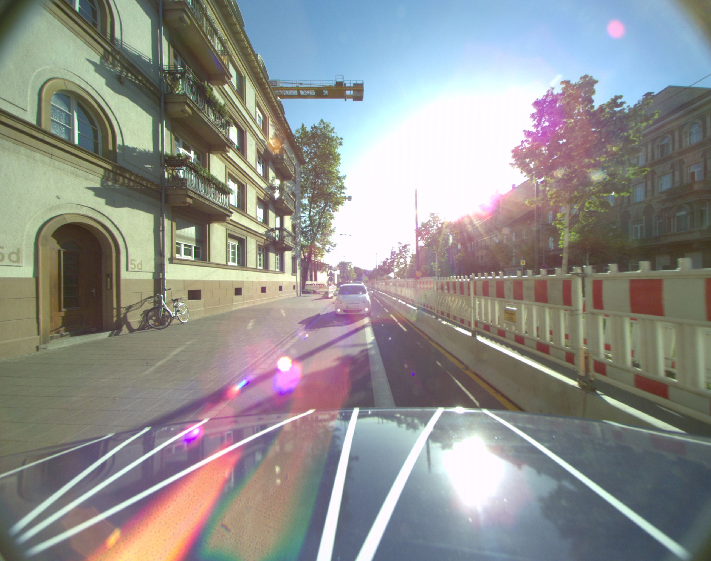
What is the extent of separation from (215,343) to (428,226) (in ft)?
42.8

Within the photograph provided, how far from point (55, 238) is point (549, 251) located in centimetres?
4995

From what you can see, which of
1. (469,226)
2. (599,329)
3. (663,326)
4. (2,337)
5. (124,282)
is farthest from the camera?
(469,226)

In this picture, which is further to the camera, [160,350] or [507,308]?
[160,350]

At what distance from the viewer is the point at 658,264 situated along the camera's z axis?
2464 cm

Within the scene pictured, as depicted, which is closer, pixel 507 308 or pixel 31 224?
pixel 507 308

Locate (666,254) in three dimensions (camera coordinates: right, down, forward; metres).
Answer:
(29.34, -2.72, 23.69)

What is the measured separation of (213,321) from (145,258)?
11.4 ft

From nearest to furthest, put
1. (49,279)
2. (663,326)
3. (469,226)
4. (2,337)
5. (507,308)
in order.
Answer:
(663,326) < (507,308) < (2,337) < (49,279) < (469,226)

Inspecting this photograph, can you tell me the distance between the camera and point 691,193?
20985mm

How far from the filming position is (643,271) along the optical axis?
27.5m

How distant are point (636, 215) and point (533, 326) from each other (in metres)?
37.0

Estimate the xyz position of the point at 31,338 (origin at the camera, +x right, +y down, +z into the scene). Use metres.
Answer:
(-6.69, 1.14, 5.13)

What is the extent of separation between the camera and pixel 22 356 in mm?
4979

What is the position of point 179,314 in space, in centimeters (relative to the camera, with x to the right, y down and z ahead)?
(-629, 110, 883)

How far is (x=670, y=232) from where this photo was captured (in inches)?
885

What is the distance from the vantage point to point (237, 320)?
34.5ft

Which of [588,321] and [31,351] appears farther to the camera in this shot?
[31,351]

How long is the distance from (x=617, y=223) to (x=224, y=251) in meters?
35.1

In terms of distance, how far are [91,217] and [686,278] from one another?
39.8 metres

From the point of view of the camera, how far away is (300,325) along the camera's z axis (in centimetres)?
969

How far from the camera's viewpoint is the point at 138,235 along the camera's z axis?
760cm

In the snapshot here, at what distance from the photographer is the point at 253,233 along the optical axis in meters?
15.3
